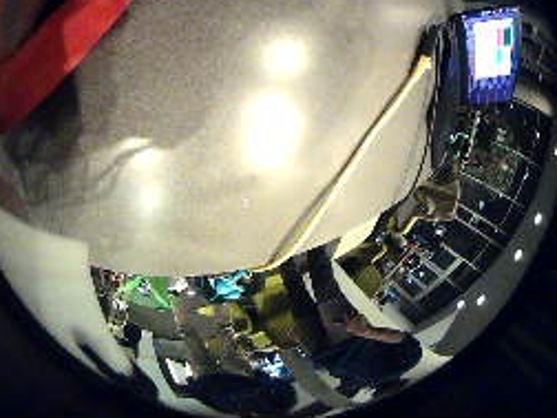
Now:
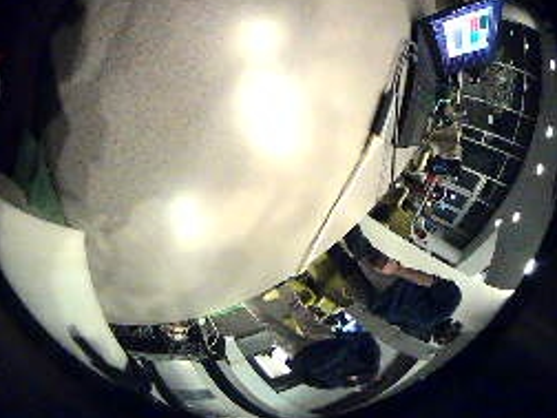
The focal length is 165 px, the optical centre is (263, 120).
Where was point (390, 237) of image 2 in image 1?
[355, 290]
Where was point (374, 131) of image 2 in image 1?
[419, 53]
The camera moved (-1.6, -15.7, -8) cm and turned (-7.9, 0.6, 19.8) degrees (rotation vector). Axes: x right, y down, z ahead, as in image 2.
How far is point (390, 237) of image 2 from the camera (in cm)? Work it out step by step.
In image 1: (355, 290)
Lens distortion: too large to triangulate
Estimated depth ~ 135.9 cm
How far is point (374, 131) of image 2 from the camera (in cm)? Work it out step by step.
In image 1: (419, 53)
Lens distortion: too large to triangulate
Estimated depth ~ 19.3 cm
